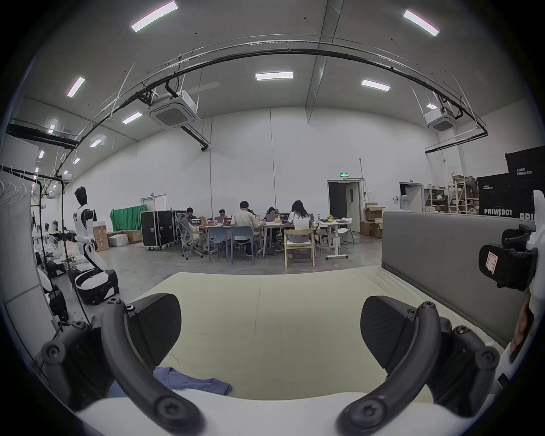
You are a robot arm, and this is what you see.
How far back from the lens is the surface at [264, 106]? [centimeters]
That's 571.9 cm.
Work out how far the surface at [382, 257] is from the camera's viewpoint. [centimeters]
About 125.3 cm.
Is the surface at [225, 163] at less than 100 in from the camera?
nope
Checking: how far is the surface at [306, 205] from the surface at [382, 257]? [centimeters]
I get 488.5 cm.
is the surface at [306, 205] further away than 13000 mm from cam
nope
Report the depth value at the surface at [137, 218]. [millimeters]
Approximately 6002 mm.
